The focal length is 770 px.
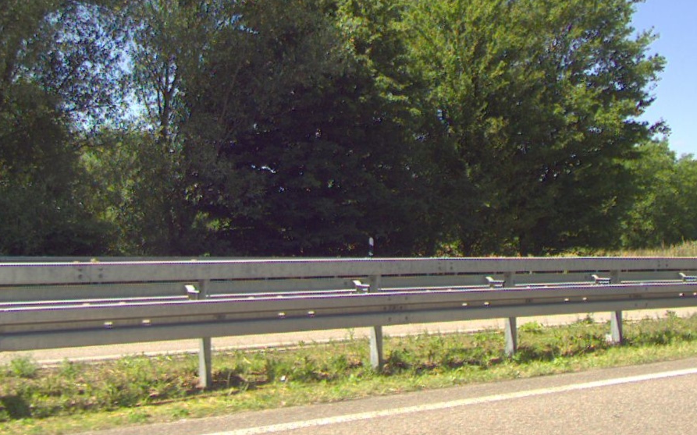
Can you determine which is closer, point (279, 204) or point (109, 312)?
point (109, 312)

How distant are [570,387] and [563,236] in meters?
28.6

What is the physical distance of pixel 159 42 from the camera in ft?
74.9

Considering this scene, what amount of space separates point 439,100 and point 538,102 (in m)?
4.04

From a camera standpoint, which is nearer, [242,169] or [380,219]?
[242,169]

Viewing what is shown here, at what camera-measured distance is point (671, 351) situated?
9076mm

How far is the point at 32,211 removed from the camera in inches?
787

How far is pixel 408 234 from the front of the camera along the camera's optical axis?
32403 millimetres

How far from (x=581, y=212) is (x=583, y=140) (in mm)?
2942

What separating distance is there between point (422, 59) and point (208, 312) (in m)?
31.9

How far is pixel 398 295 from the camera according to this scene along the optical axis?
793 cm

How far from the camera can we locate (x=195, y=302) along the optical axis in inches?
251

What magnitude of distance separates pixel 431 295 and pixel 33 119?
1916cm

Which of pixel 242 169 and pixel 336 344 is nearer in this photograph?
pixel 336 344

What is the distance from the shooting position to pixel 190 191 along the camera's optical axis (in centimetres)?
2720

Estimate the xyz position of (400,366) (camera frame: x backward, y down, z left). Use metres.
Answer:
(-7.69, 1.40, -0.48)

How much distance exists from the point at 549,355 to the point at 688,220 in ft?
274

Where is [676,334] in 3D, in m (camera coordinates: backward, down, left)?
(-10.28, 1.39, -4.01)

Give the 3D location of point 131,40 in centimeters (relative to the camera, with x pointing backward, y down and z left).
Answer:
(-2701, -619, 786)

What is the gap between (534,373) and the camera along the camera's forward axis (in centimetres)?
746

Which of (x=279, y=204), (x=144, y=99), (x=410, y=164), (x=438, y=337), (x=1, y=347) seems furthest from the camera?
(x=410, y=164)

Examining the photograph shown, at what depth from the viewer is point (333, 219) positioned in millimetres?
27611

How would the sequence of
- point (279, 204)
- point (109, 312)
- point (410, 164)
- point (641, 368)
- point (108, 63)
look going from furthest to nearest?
1. point (410, 164)
2. point (279, 204)
3. point (108, 63)
4. point (641, 368)
5. point (109, 312)
